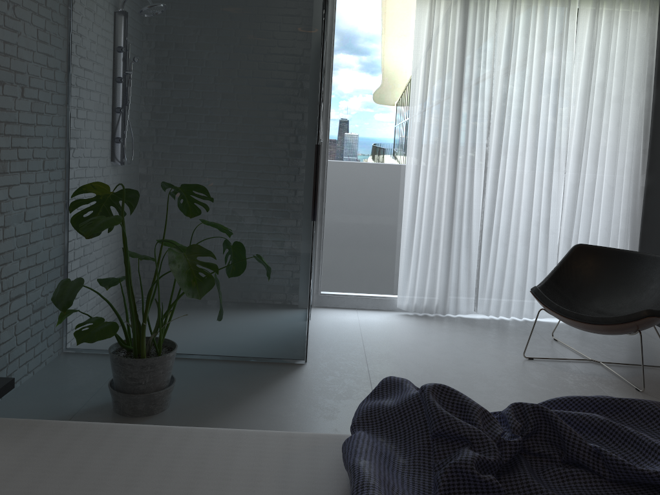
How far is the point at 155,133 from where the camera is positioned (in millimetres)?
3152

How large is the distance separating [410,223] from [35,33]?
110 inches

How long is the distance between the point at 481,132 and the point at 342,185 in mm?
1132

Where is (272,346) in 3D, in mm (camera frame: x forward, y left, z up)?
(3368, 333, -570)

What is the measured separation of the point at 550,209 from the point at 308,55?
2.32 meters

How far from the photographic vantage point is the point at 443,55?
4149 mm

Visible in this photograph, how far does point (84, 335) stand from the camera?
2.48 meters

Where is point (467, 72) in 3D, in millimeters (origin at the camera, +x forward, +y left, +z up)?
(4229, -1039, 1323)

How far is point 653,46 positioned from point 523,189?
142 centimetres

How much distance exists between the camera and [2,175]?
255 cm

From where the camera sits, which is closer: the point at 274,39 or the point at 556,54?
the point at 274,39

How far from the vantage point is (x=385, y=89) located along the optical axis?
171 inches

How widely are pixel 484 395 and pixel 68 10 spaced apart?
3056 millimetres

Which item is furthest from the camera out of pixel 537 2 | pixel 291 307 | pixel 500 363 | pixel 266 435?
pixel 537 2

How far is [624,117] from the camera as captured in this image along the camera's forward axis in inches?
169

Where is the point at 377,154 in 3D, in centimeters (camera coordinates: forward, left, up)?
(443, -37, 73)

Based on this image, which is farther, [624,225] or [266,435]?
[624,225]

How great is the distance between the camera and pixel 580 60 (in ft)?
13.7

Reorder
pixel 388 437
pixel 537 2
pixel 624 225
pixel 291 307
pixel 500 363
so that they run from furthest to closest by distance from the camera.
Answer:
pixel 624 225
pixel 537 2
pixel 500 363
pixel 291 307
pixel 388 437

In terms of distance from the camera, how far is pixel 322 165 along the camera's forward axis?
438 centimetres

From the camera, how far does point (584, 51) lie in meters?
4.22

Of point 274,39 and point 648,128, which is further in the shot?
point 648,128

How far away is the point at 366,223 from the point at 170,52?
2.06 meters
